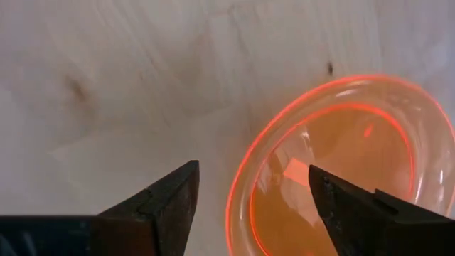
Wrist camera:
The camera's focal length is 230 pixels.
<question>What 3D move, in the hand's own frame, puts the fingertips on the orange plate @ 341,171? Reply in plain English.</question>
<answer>The three-part move needed to put the fingertips on the orange plate @ 341,171 is 6.3cm right, 2.2cm down and 3.3cm forward.</answer>
